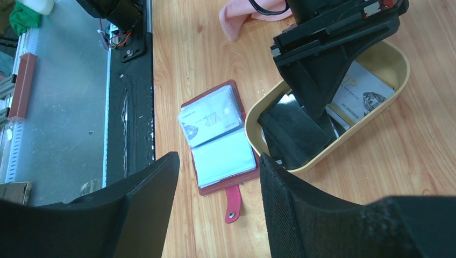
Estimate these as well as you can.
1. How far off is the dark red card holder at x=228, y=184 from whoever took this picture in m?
Approximately 0.330 m
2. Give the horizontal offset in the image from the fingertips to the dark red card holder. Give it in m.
0.010 m to the right
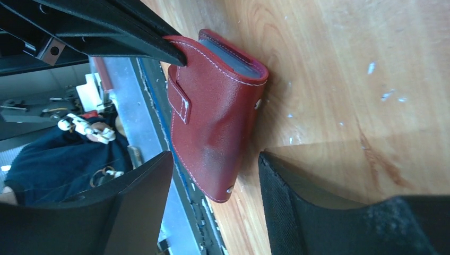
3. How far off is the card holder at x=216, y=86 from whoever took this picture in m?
Approximately 0.122 m
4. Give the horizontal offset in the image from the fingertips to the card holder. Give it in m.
0.002 m to the right
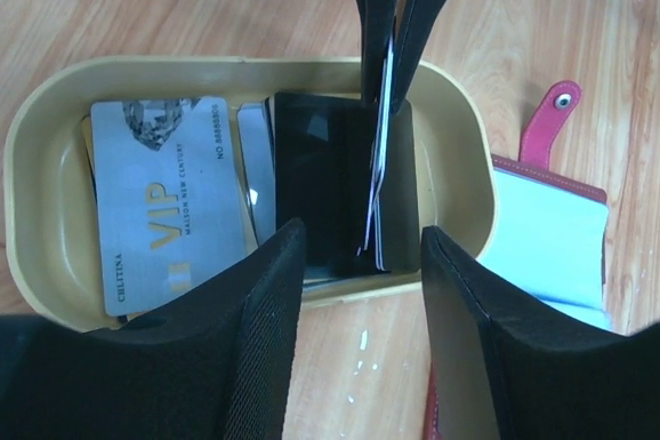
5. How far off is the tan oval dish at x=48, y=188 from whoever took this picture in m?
Approximately 0.194 m
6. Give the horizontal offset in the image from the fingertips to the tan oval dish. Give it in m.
0.125 m to the left
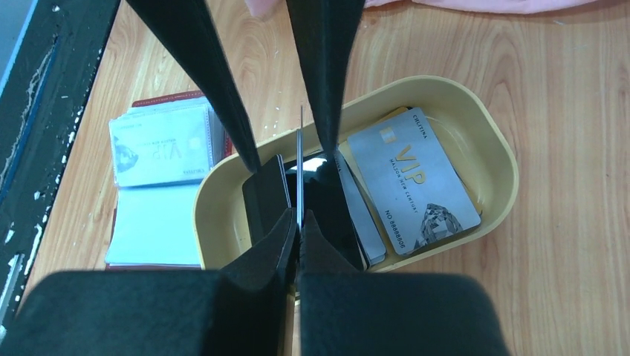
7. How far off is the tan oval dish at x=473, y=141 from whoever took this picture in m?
Approximately 0.204 m
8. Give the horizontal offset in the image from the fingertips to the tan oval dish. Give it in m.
0.109 m to the right
